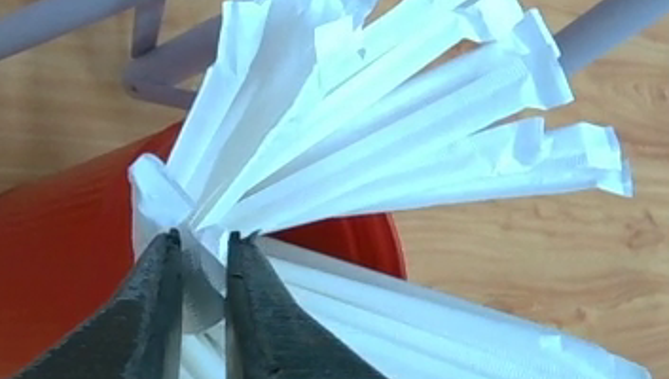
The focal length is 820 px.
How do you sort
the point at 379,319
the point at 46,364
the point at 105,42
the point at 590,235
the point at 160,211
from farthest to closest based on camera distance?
1. the point at 590,235
2. the point at 105,42
3. the point at 379,319
4. the point at 160,211
5. the point at 46,364

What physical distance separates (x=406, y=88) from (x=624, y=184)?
7.3 centimetres

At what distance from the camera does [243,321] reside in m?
0.10

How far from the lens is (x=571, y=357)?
0.723 ft

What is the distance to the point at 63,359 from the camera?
0.09m

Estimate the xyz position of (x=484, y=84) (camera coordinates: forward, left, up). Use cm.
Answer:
(21.8, -3.8, 2.7)

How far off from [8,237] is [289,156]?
141 millimetres

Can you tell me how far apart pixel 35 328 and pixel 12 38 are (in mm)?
94

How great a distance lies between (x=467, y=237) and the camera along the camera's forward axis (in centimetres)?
54.8

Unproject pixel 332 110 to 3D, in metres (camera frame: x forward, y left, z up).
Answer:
(0.194, 0.001, 0.019)

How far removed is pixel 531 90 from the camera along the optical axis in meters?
0.22

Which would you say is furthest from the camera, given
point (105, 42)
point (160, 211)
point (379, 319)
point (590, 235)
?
point (590, 235)

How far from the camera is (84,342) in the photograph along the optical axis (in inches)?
3.64

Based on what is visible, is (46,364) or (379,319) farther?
(379,319)

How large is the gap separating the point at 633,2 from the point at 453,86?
6.1 cm

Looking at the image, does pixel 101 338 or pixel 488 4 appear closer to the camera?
pixel 101 338

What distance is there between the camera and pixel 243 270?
0.12 metres

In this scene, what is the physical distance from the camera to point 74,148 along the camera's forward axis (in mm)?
361

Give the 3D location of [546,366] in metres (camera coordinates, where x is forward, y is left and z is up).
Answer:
(0.217, -0.052, -0.044)

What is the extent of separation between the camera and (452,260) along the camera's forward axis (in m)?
0.53

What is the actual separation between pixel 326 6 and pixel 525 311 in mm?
439

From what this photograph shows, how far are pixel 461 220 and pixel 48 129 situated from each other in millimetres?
288
